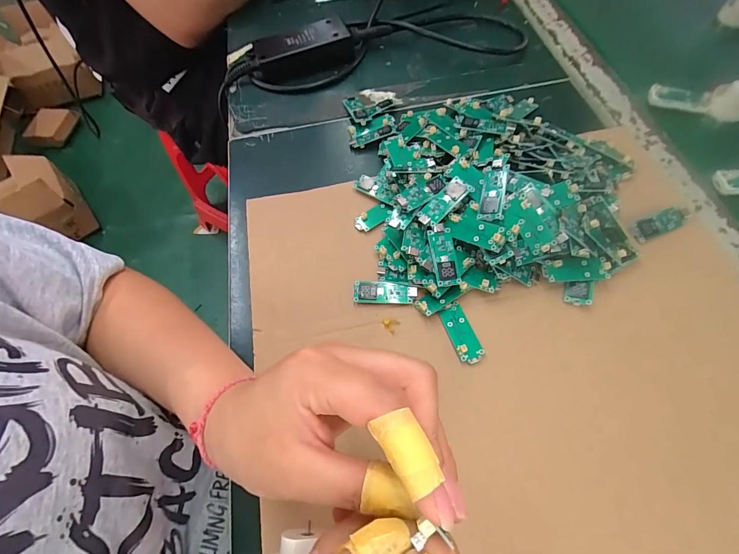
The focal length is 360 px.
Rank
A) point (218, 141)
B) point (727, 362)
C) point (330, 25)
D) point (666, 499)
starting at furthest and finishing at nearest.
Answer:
point (218, 141) > point (330, 25) > point (727, 362) > point (666, 499)

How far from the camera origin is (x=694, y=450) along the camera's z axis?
0.24 metres

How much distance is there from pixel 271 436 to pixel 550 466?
19.3 centimetres

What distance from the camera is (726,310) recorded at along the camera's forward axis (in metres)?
0.28

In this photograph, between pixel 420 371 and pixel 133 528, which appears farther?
pixel 133 528

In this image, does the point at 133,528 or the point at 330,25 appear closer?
the point at 133,528

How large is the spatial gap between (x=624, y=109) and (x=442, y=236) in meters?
0.28

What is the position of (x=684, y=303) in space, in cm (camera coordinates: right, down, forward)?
(24.9, 2.1, 28.6)

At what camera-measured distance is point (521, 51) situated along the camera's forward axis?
1.448 ft

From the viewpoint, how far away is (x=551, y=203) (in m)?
0.28

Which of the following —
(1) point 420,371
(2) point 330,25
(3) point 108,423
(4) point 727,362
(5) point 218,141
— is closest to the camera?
(1) point 420,371

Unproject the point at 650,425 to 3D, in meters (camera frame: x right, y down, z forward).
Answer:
(0.193, 0.102, 0.249)

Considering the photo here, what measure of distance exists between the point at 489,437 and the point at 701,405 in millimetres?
152

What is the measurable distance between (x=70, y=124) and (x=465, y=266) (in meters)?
1.68

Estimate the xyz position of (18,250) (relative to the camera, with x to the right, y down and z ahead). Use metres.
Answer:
(-0.213, -0.016, 0.220)

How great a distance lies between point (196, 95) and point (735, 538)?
0.85 metres

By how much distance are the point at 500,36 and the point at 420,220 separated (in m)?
0.32

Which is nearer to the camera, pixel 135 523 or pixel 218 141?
pixel 135 523

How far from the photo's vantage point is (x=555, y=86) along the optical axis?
1.383 feet

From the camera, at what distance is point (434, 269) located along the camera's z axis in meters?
0.29

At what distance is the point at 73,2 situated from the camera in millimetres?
563

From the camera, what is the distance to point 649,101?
0.39 metres

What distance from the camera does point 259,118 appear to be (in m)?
0.41
